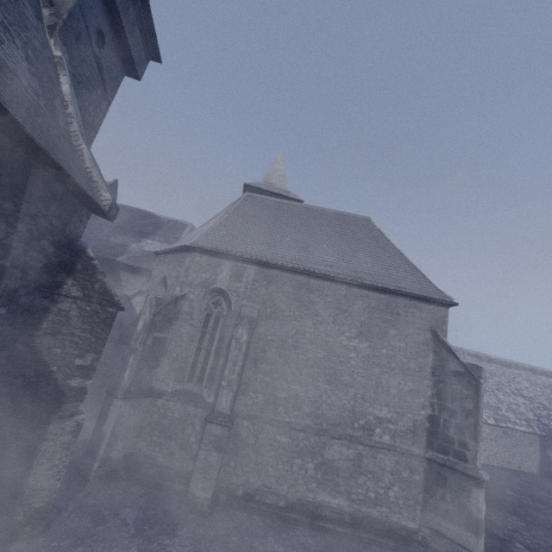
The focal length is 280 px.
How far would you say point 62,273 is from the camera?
19.7 ft

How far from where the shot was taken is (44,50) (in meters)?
6.61

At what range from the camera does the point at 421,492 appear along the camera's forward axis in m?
8.59

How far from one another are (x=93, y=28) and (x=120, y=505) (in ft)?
45.2

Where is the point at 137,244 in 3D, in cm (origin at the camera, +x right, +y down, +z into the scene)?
(-810, -184, 1614)

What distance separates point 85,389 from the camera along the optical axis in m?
6.25

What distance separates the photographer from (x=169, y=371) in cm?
963

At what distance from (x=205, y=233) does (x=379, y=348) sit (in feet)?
27.0

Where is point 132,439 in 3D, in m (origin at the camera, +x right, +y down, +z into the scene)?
(-4.53, 5.16, 8.71)

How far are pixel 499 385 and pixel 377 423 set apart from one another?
24.6 metres

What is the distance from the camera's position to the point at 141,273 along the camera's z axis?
14.9m

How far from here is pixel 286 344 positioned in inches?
388

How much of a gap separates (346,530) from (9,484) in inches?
336

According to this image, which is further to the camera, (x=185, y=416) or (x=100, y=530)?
(x=185, y=416)

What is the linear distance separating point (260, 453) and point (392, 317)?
6430 mm

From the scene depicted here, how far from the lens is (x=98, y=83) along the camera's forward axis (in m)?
9.39

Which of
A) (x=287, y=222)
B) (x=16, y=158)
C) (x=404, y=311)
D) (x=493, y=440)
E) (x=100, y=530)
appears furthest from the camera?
(x=493, y=440)

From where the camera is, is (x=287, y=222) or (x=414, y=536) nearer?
(x=414, y=536)

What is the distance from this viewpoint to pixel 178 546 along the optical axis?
6.24 meters

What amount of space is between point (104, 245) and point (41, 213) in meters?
11.1

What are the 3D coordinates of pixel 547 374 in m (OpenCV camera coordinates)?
(29.52, 10.75, 30.03)

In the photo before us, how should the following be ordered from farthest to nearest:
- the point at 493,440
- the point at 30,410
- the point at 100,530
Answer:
the point at 493,440 → the point at 100,530 → the point at 30,410
